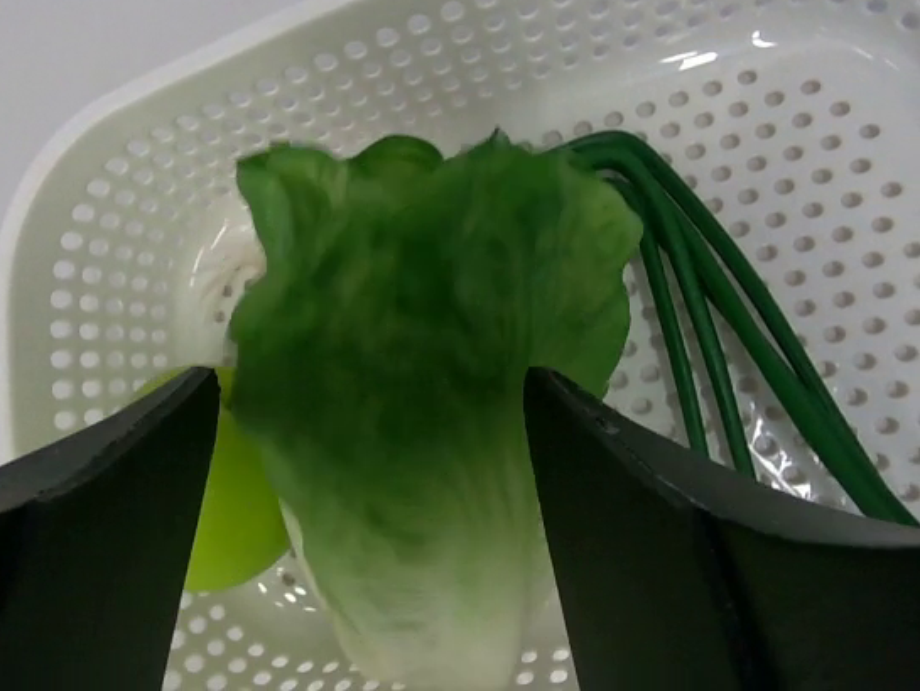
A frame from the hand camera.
**Question:** How far is the white basket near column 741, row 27 laterally from where the fingertips are? A rough figure will do. Reply in plain English.
**Answer:** The left/right gap between the gripper fingers and the white basket measures 13 centimeters to the right.

**Question:** Lateral shift needed to align the end effector with the lime-green fruit? A rough figure will do. Reply in plain English.
**Answer:** Lining my fingers up with the lime-green fruit takes a sideways move of 4 centimeters to the left.

**Question:** Would the gripper still be short of the white basket after advancing 7.5 centimeters in the direction it points?
**Answer:** Yep

**Question:** What's the range from the camera to the lime-green fruit? A rough figure will do. Reply in plain English.
**Answer:** Seen from the camera, the lime-green fruit lies at a depth of 22 centimeters.

